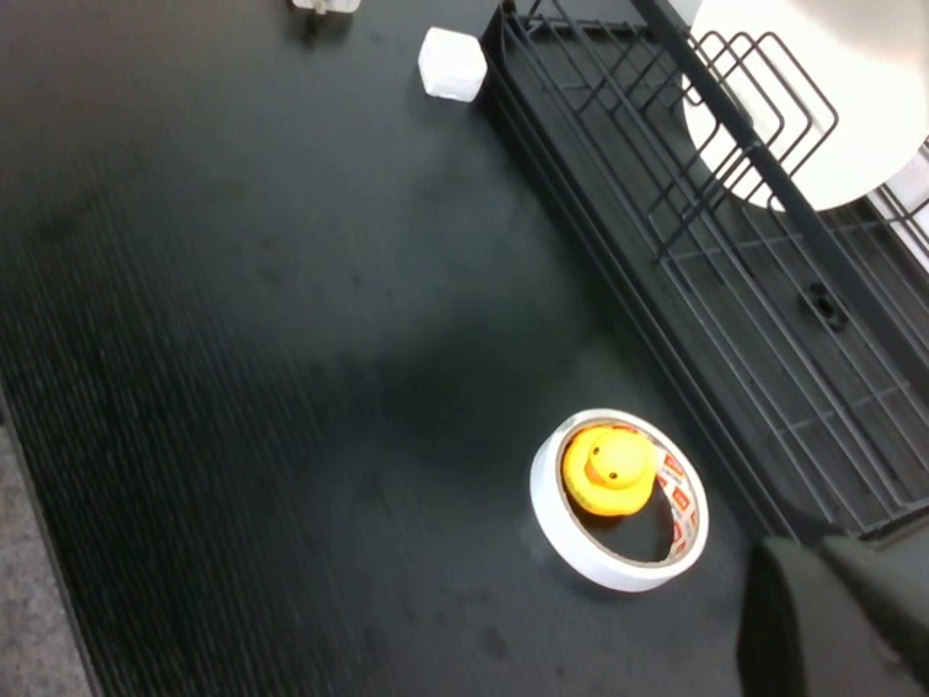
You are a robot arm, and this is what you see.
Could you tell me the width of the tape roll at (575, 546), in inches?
Best guess: 3.6 inches.
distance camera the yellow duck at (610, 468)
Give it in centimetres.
Close to 43.4 centimetres.
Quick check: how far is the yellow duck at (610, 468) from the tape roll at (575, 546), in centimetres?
It's about 4.2 centimetres.
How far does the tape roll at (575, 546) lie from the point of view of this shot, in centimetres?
It's roughly 42.9 centimetres from the lens.
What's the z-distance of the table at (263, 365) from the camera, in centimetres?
I'd say 42.1 centimetres.
